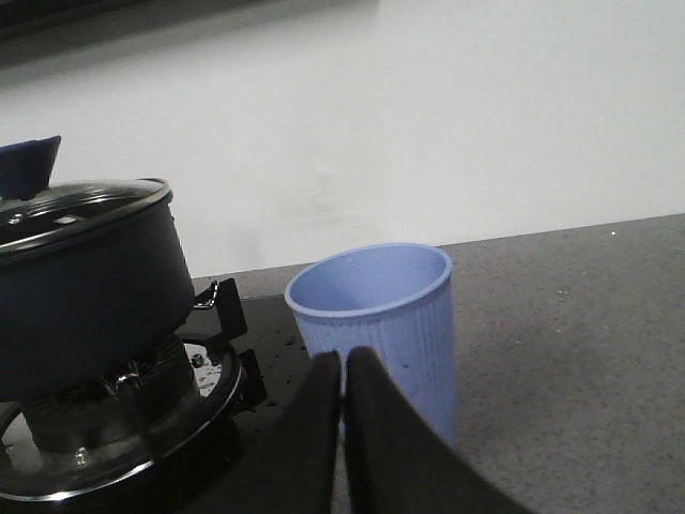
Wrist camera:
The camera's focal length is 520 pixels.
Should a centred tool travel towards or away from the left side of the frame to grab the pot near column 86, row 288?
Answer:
towards
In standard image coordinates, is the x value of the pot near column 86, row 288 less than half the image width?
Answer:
yes
